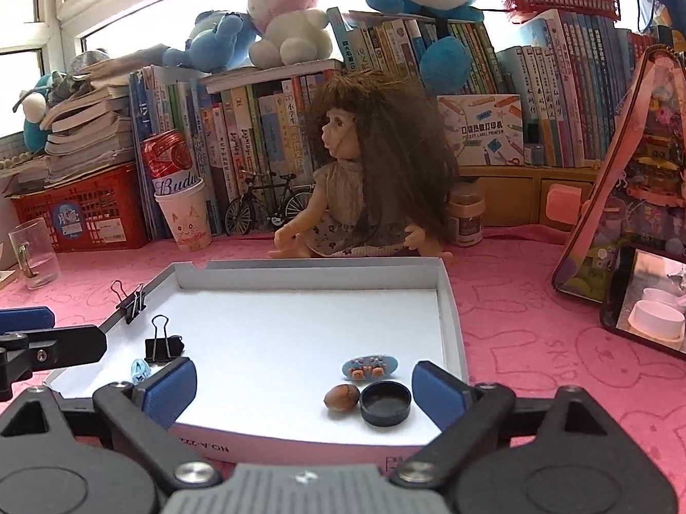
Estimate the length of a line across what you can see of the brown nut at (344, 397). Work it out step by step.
Physical size ≈ 2.2 cm
Endpoints: (324, 397), (359, 397)
Apparent size = 359 − 324 = 35 px
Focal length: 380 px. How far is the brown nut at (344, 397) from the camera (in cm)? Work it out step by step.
Distance = focal length × physical size ÷ apparent size = 380 × 2.2 ÷ 35 = 23.9 cm
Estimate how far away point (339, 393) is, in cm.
23.9
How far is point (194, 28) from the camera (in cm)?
56.5
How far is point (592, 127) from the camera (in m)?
0.408
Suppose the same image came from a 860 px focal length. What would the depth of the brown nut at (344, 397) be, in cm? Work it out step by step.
Distance = focal length × physical size ÷ apparent size = 860 × 2.2 ÷ 35 = 54.1 cm
